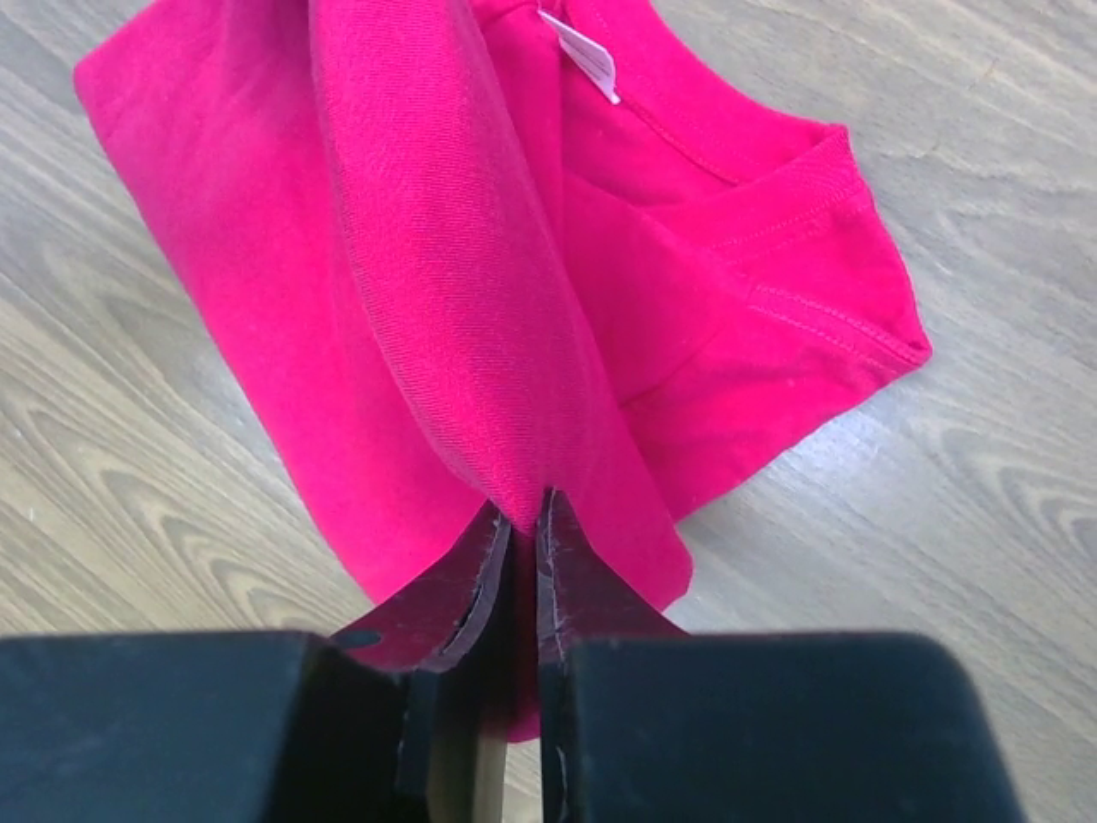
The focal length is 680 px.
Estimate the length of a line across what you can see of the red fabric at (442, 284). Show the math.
True size ≈ 21.4 cm
Endpoints: (248, 395), (758, 106)
Size in the image = √((758 - 248)² + (395 - 106)²) = 586 px
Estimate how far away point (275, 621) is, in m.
0.287
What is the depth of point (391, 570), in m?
0.256
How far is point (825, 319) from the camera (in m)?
0.211
